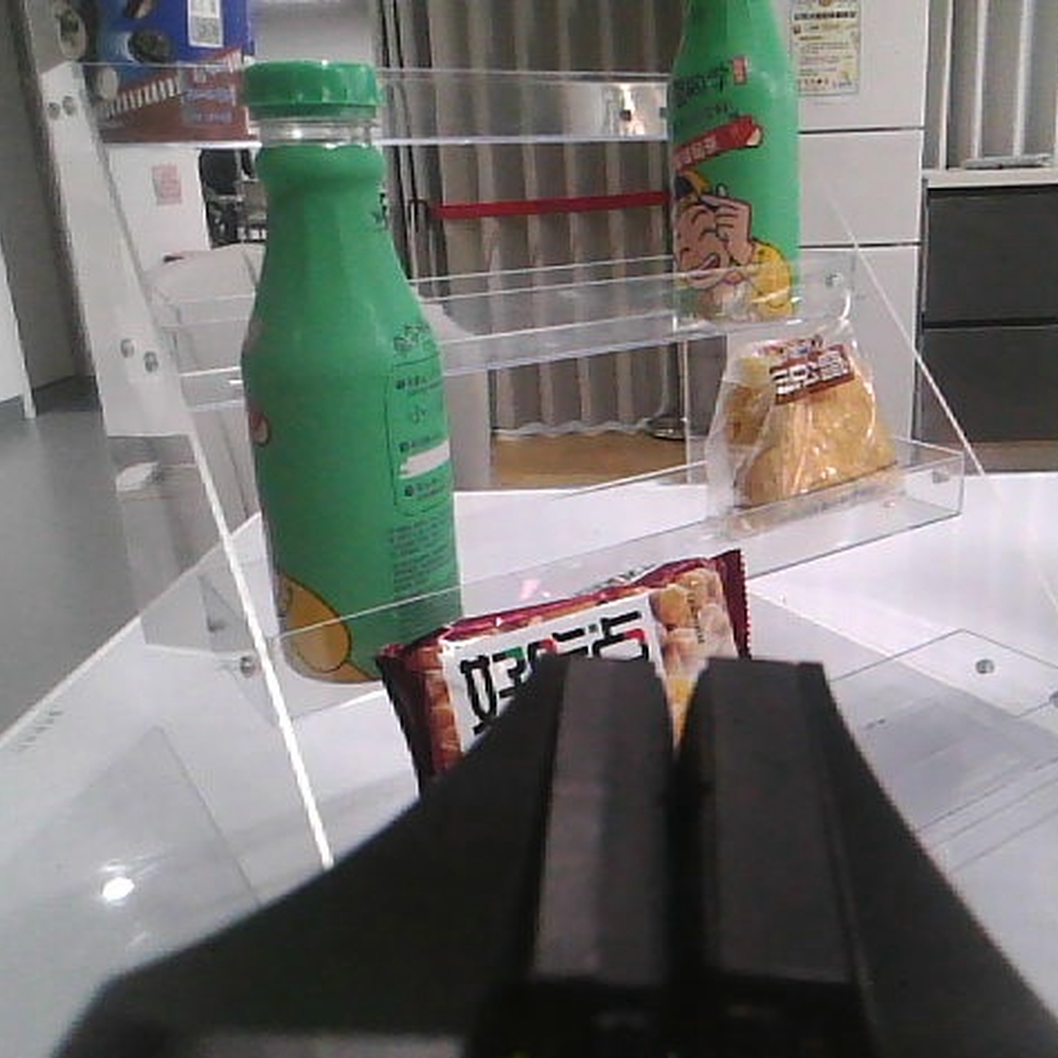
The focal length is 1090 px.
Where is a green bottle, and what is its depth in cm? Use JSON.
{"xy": [356, 381], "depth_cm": 35.5}
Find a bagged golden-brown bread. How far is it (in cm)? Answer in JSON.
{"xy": [804, 428], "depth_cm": 50.5}
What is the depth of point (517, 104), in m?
0.526
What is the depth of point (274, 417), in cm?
36.0
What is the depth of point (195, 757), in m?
0.538
